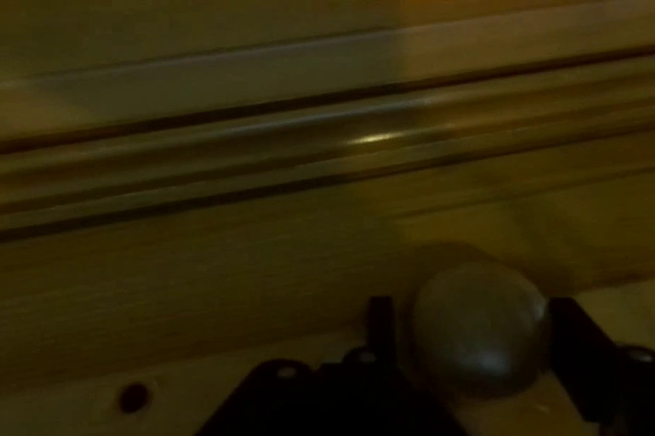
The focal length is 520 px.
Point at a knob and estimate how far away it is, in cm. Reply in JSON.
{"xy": [481, 331], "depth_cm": 15.4}
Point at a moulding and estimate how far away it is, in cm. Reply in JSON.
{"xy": [260, 149], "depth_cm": 20.3}
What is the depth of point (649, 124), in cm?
22.0
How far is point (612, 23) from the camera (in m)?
0.230
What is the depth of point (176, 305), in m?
0.185
